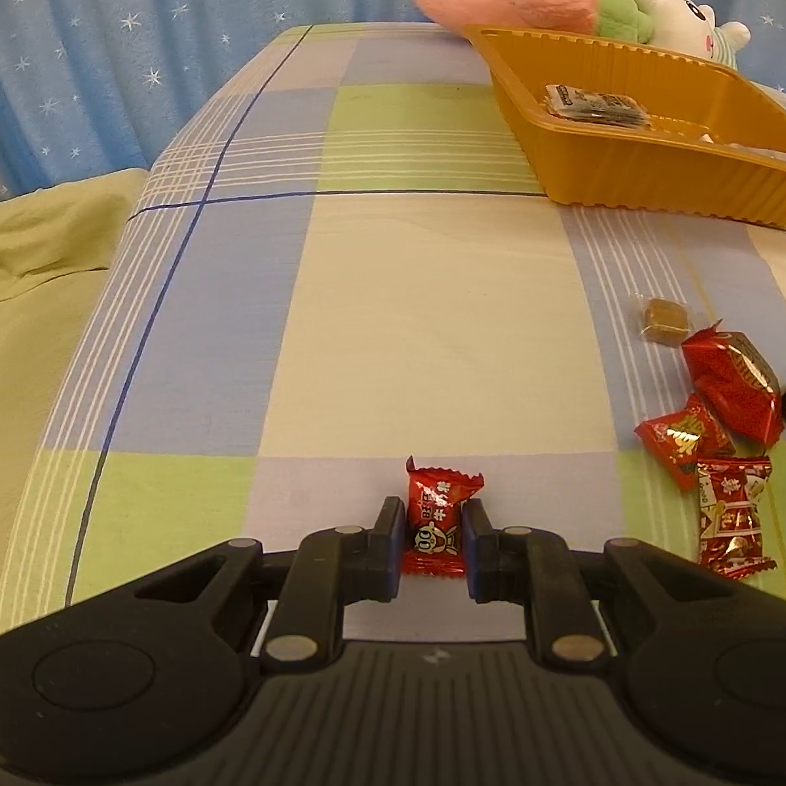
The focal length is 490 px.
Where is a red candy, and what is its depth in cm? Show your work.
Location: (435, 490)
Endpoints: (422, 574), (446, 469)
Size in pixels = sqrt((446 - 422)^2 + (574 - 469)^2) = 108 px
True size ≈ 3.5 cm
Depth = focal length * true size / size in pixels = 490 * 3.5 / 108 = 15.9 cm
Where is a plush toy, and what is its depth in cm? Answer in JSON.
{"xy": [682, 26], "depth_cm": 35.4}
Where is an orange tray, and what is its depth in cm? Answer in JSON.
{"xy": [661, 168], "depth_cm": 23.7}
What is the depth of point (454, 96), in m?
0.361
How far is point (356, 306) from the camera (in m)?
0.230
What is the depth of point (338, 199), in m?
0.275
